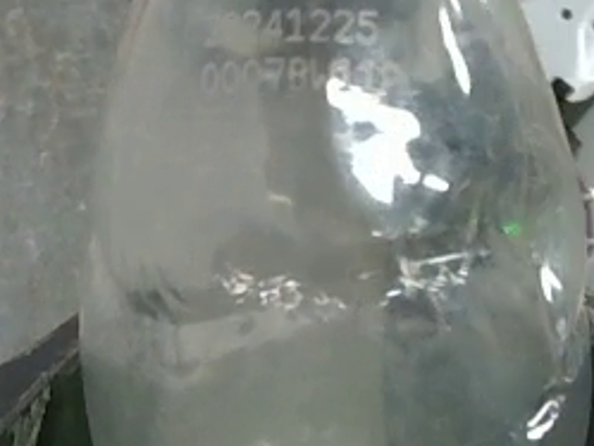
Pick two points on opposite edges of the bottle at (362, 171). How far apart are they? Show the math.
Physical size ≈ 5.1 cm
Edges: (91, 171), (576, 171)
Size in pixels = 576 − 91 = 485 px
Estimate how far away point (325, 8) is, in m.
0.085
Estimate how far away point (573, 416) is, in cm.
10.1
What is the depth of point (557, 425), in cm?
9.6
